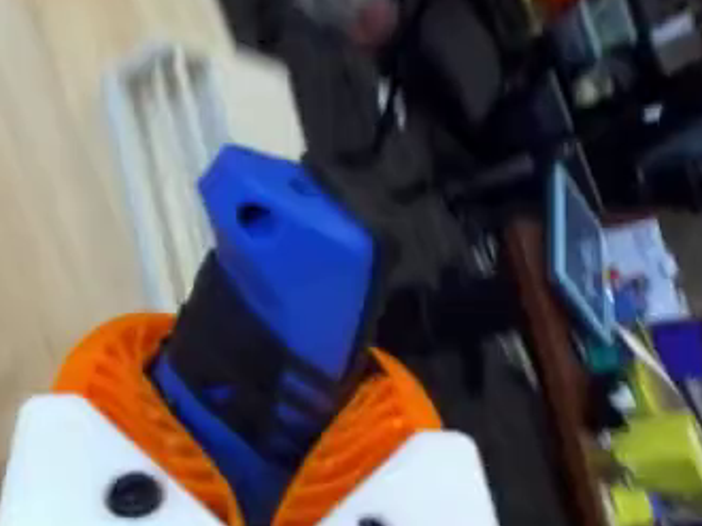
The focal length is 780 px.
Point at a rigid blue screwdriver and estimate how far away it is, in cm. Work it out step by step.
Pixel: (269, 337)
Endpoints: (176, 324), (352, 368)
Apparent size = √((352 − 176)² + (368 − 324)²) = 181 px
True size ≈ 3.9 cm
Distance = focal length × true size / apparent size = 780 × 3.9 / 181 = 16.8 cm
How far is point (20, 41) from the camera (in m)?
0.395
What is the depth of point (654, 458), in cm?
133.1
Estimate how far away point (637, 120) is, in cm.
334.6
